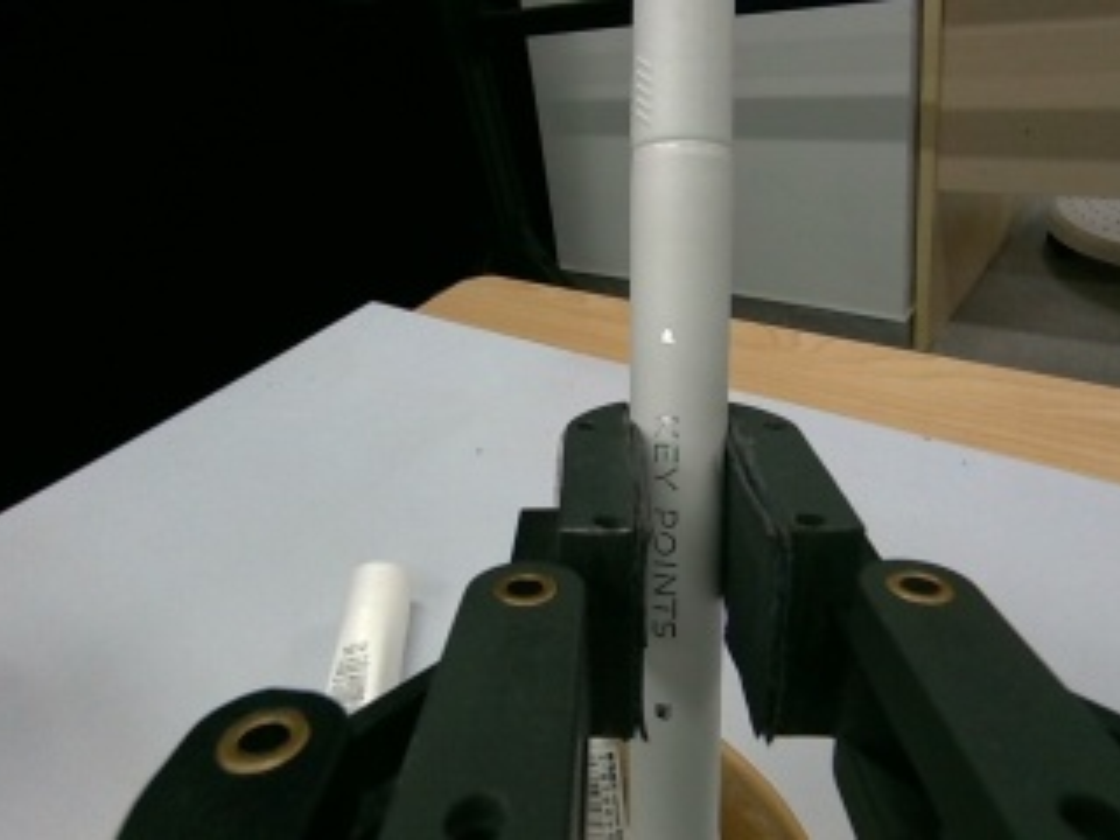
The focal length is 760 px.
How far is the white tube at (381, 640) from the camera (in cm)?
27.0
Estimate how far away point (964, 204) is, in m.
1.471
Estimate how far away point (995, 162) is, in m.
1.239
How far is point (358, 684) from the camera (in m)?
0.246
